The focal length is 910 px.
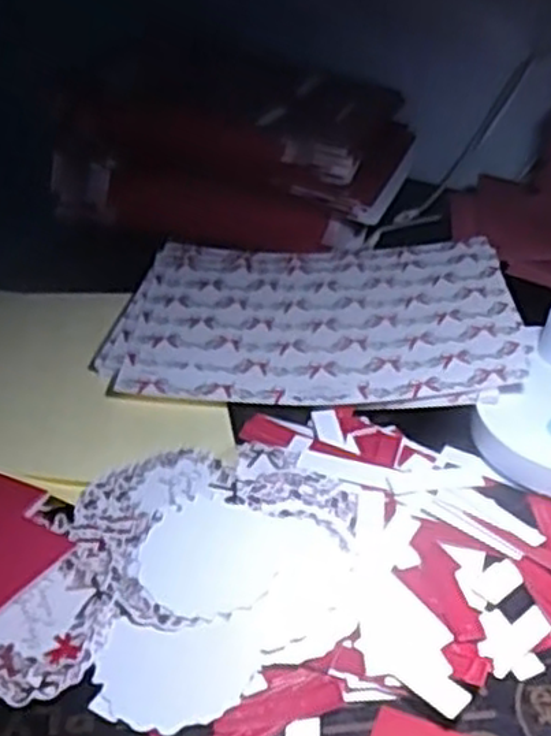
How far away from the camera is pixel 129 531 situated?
1.544 feet

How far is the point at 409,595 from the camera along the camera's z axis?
446 millimetres

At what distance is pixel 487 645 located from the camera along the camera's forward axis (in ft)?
1.42

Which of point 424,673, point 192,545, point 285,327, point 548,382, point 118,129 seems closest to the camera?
point 424,673

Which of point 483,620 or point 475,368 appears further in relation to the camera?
point 475,368

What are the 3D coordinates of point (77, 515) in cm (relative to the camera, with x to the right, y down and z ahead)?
(-10.5, 7.8, 48.4)

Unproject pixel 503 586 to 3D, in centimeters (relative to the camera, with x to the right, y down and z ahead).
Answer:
(11.9, 11.4, 46.4)

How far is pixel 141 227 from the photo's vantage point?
2.619 ft

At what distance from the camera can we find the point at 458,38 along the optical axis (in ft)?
2.86

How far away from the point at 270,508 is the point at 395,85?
21.22 inches

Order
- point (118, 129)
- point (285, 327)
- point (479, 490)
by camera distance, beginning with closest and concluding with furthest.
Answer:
point (479, 490)
point (285, 327)
point (118, 129)

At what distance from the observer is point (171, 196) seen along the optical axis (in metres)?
0.80

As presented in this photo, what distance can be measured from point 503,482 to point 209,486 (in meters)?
0.18

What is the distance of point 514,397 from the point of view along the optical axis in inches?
22.02

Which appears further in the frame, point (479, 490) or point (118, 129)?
point (118, 129)

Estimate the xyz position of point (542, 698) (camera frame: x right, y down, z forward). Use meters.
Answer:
(0.125, 0.155, 0.414)

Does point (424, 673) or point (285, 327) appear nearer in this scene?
point (424, 673)

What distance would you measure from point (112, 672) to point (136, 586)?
44 mm

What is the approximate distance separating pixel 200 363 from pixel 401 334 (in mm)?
139

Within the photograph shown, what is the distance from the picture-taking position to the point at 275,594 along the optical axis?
0.44m

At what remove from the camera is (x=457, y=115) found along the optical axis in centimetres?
87.4

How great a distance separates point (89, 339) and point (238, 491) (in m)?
0.20

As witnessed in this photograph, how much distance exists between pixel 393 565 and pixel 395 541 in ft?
0.06
